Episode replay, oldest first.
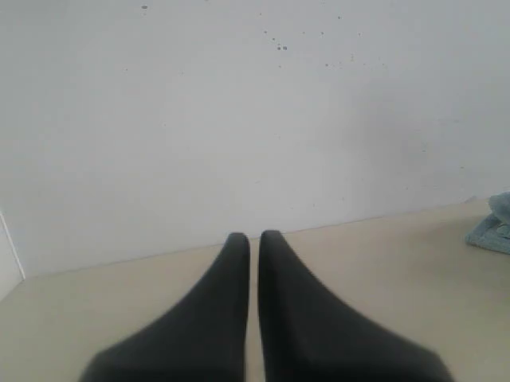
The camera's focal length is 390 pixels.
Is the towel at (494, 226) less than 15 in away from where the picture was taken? No.
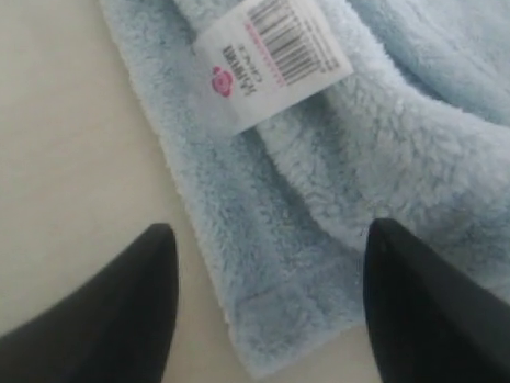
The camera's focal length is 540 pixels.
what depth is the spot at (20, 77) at 5.2 in.
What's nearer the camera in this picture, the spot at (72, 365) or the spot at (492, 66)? The spot at (72, 365).
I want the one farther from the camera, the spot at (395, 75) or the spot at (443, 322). The spot at (395, 75).
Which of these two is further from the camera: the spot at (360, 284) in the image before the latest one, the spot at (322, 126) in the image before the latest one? The spot at (322, 126) in the image before the latest one.
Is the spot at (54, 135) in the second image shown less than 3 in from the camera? No.
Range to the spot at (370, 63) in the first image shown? 24.3 in.
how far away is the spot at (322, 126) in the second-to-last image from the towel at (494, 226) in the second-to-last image 11.6 in.
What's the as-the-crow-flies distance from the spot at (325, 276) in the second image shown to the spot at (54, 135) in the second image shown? 3.2 in.
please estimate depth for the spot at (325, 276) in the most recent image 6.0 in.
